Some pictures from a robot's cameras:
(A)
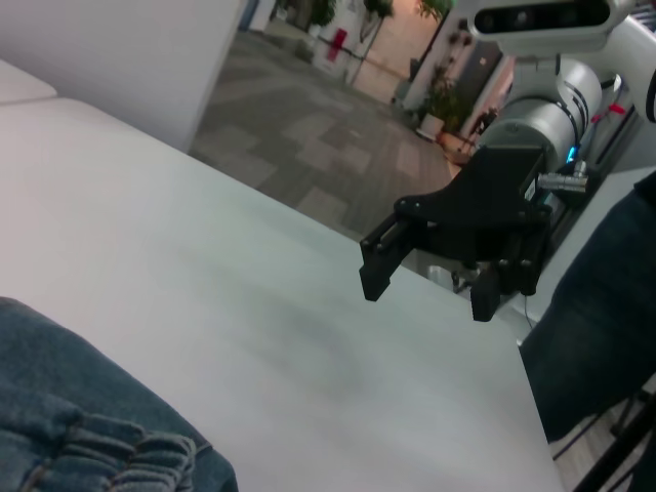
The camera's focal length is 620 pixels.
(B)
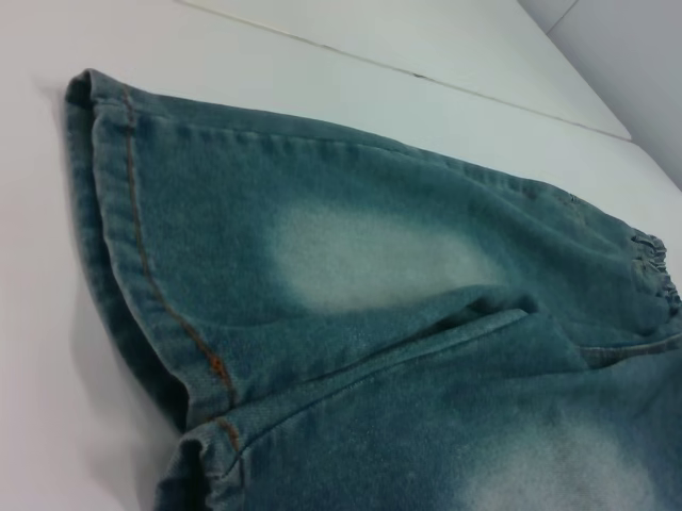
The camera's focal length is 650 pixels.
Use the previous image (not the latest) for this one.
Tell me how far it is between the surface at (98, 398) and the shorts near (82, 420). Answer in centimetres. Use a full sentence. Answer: A string stretched from the surface at (98, 398) to the shorts near (82, 420) would measure 1.8 centimetres.
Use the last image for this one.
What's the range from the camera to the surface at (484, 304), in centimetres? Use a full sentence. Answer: The camera is separated from the surface at (484, 304) by 31.8 centimetres.
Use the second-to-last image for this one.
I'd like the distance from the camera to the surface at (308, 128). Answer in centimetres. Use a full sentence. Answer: The depth at the surface at (308, 128) is 392.0 centimetres.
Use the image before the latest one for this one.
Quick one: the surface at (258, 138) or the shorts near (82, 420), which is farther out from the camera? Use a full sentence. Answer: Between the shorts near (82, 420) and the surface at (258, 138), the greater distance from the camera belongs to the surface at (258, 138).
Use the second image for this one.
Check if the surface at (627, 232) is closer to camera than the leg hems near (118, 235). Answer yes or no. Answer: no
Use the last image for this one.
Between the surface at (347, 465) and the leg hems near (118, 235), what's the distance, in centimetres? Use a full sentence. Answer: As the crow flies, the surface at (347, 465) to the leg hems near (118, 235) is 12.5 centimetres.
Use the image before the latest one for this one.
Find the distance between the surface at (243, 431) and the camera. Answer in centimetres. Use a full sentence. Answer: Seen from the camera, the surface at (243, 431) lies at a depth of 35.6 centimetres.
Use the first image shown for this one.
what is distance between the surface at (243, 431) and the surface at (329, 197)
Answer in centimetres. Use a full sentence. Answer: The real-world distance between the surface at (243, 431) and the surface at (329, 197) is approximately 255.0 centimetres.
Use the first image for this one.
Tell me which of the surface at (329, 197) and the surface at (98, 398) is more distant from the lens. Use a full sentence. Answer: Depth comparison of the surface at (329, 197) and the surface at (98, 398): the farther is the surface at (329, 197).
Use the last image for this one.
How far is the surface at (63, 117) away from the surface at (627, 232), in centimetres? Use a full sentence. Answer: The straight-line distance between the surface at (63, 117) and the surface at (627, 232) is 42.8 centimetres.
